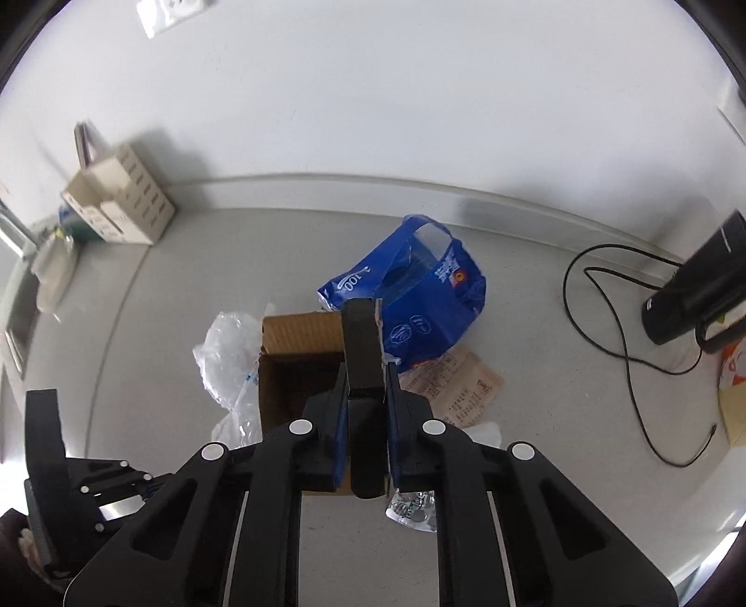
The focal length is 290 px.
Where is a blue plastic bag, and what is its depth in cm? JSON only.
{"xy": [410, 288], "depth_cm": 19.8}
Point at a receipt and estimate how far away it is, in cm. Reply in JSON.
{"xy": [457, 388], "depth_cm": 23.2}
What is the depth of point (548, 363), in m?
0.24
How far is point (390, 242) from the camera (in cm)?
21.6
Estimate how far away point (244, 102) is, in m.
0.21
